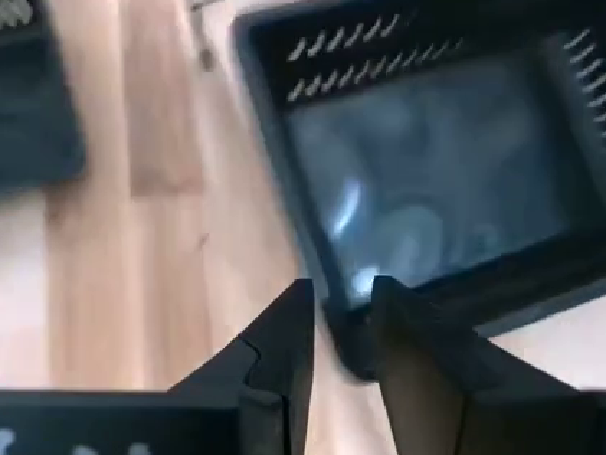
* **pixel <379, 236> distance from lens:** 8.3 in
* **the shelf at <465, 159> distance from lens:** 8.6 in
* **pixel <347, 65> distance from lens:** 7.2 in
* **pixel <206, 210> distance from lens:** 9.4 in
